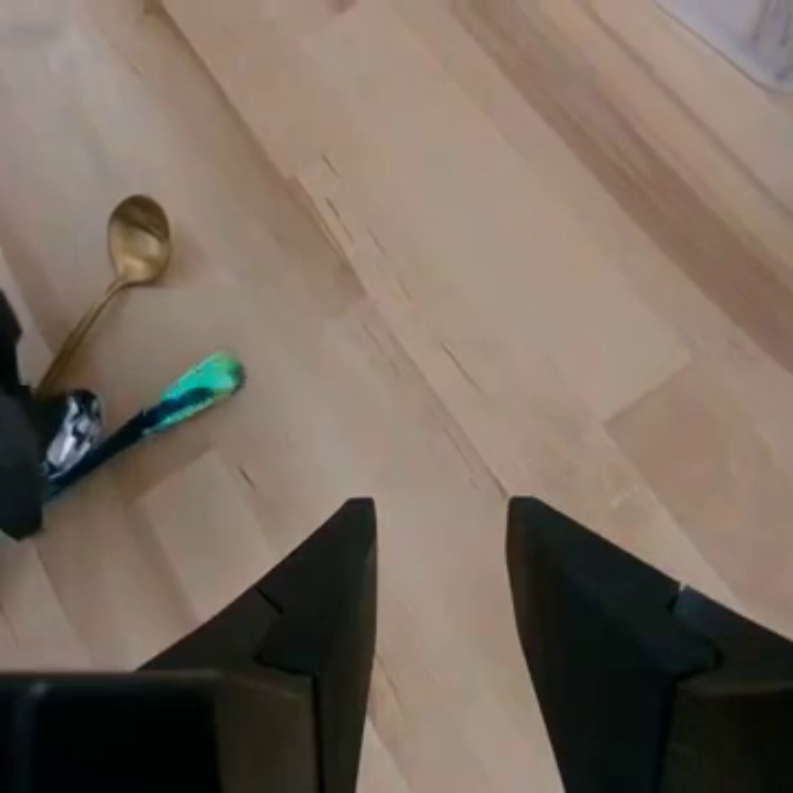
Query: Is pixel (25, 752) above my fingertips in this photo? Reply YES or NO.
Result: NO.
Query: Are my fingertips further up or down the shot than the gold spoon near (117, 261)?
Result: In the shot, the fingertips appear further down.
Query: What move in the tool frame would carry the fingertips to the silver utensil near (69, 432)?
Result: Go 5.8 in left, 2.6 in down and 7.4 in forward.
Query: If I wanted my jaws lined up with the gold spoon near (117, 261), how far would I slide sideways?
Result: It's 5.4 in left.
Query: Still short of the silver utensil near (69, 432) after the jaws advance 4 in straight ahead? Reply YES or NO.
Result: YES
